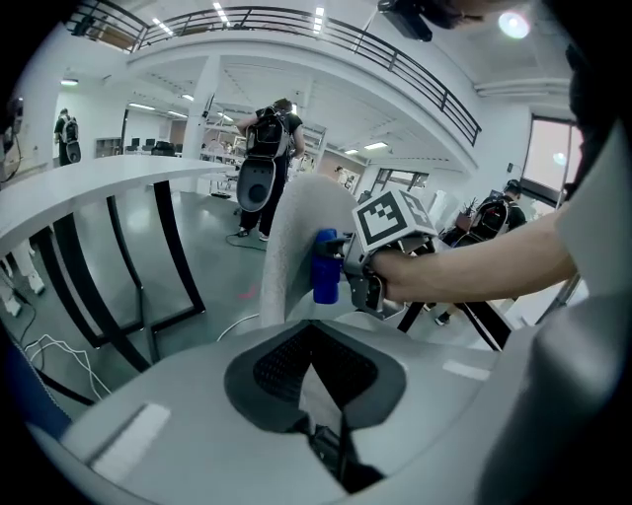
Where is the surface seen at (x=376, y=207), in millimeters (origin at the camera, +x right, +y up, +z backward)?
(78, 52, -169)

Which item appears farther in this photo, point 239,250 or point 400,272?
point 239,250

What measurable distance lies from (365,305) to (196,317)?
0.86 meters

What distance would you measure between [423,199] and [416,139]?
1.49 meters

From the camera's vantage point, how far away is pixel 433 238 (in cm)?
16.0

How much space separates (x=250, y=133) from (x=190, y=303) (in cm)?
129.6

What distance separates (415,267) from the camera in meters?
0.15

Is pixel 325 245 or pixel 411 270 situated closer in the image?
pixel 411 270

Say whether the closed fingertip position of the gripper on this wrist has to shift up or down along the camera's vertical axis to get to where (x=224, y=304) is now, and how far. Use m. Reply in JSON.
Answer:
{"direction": "down", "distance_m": 0.268}

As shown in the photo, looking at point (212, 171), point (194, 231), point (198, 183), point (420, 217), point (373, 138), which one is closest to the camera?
point (420, 217)

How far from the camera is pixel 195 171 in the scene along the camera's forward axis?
261mm

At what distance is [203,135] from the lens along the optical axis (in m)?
1.65

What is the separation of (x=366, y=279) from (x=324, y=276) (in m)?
0.11

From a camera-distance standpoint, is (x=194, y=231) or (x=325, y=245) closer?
(x=325, y=245)

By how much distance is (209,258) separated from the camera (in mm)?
1038

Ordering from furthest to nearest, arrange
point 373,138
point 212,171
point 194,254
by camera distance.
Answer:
1. point 373,138
2. point 194,254
3. point 212,171

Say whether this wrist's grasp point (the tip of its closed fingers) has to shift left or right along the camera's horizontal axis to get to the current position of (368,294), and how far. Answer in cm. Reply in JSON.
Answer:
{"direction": "right", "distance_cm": 7.1}

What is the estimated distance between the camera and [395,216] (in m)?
0.15

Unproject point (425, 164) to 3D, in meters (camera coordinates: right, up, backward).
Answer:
(3.288, 2.522, -3.365)

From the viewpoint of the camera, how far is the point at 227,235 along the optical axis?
4.610 ft

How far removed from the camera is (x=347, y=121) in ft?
10.48

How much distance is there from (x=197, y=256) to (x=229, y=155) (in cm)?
184.3

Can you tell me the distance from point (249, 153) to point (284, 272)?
4.111 ft

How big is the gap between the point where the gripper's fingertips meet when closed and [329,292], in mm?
204

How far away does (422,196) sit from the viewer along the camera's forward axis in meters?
3.21

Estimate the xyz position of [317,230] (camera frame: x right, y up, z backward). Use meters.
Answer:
(0.010, 0.040, -0.294)

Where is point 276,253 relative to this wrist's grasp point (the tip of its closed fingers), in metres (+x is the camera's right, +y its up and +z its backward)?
(-0.049, 0.049, -0.060)
